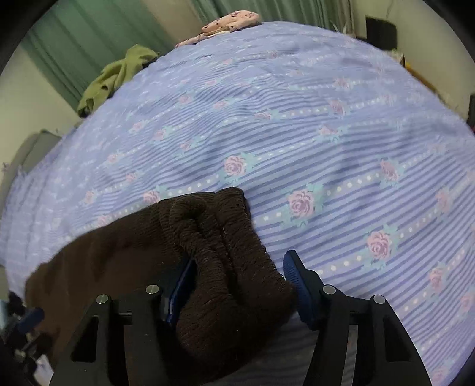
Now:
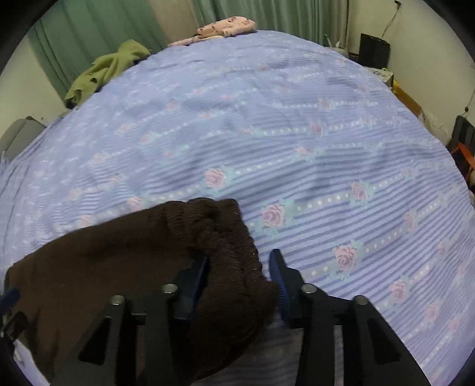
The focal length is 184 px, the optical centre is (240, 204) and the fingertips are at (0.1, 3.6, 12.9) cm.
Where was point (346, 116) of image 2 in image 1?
[365, 95]
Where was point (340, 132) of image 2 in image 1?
[361, 110]
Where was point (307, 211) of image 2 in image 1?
[337, 195]
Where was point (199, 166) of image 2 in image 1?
[217, 155]
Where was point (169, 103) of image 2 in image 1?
[182, 97]
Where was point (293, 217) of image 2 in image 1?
[323, 203]
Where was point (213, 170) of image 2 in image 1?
[232, 158]
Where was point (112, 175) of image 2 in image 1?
[128, 173]
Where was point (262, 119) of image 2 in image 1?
[280, 102]
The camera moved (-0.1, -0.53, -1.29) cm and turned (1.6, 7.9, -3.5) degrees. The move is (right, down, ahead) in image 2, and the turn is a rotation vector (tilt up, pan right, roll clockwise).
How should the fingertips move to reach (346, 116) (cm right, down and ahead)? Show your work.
In image 1: (365, 95)
Lens distortion: too large to triangulate
Depth by eye ≈ 19.7 cm
Right of the camera ≈ 14.2 cm
Down from the camera ≈ -11.9 cm
Offset = (right, down, depth) − fingertips = (14.2, -11.9, 19.7) − (0.1, 3.6, 12.9) = (14.1, -15.5, 6.8) cm
Between the fingers? no
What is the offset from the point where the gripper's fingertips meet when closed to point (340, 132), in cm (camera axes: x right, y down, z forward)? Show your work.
In image 1: (361, 110)
Lens distortion: too large to triangulate
Depth by eye ≈ 18.1 cm
Right of the camera ≈ 11.8 cm
Down from the camera ≈ -8.5 cm
Offset = (right, down, depth) − fingertips = (11.8, -8.5, 18.1) − (0.1, 3.6, 12.9) = (11.7, -12.1, 5.2) cm
Between the fingers? no
